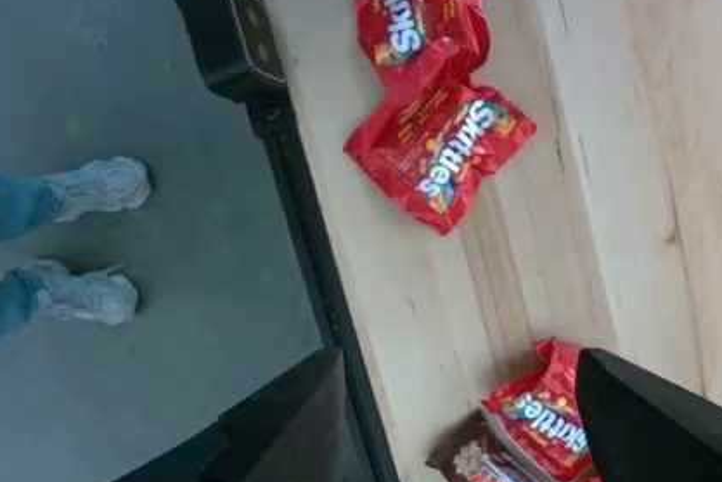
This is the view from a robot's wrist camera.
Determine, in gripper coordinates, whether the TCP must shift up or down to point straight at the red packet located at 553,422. down
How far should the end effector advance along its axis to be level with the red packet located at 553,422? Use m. 0.160 metres
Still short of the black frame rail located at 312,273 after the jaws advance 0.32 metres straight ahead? no
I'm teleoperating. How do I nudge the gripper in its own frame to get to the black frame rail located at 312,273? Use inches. left 2.9 inches, down 2.0 inches, forward 8.1 inches
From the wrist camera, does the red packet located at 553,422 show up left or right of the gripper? right
